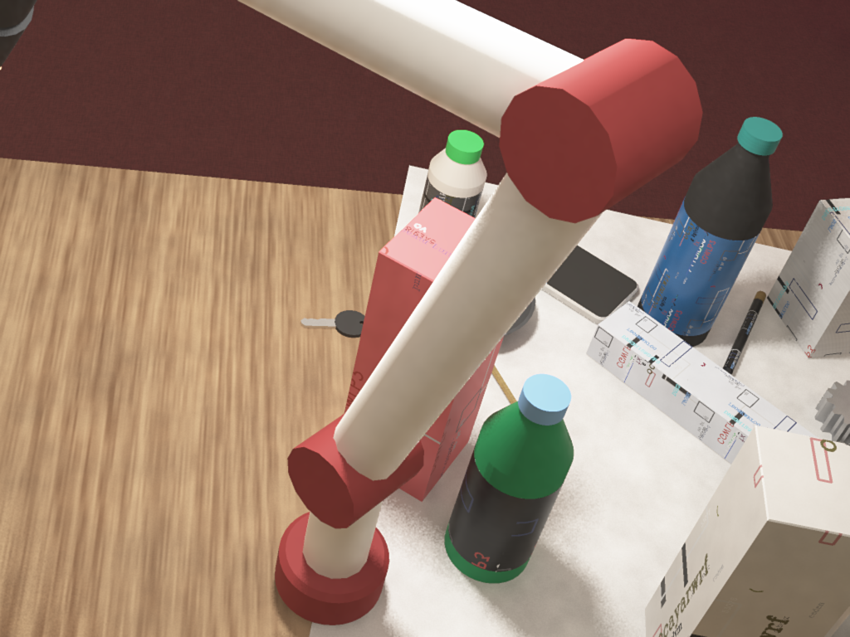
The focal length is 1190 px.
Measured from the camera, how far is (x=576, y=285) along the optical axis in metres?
1.03

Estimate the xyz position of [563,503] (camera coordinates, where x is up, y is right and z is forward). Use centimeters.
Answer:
(-13.5, 10.1, 86.9)

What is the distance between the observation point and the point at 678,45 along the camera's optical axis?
3.03 metres

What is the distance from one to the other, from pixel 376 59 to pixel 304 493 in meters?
0.29

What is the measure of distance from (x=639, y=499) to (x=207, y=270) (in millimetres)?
390

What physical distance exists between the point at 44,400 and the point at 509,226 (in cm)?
47.9

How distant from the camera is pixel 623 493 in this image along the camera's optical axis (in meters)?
0.89

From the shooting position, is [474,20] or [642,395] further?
[642,395]

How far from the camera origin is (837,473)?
2.171 feet

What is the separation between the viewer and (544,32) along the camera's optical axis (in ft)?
9.69

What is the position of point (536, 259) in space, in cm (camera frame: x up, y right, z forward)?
(2.5, 4.7, 50.0)

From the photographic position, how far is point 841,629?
836mm

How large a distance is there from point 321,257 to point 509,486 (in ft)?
1.12

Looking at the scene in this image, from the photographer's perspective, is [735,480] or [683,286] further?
[683,286]

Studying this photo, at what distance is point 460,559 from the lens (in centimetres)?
80.5

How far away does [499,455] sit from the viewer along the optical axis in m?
0.73
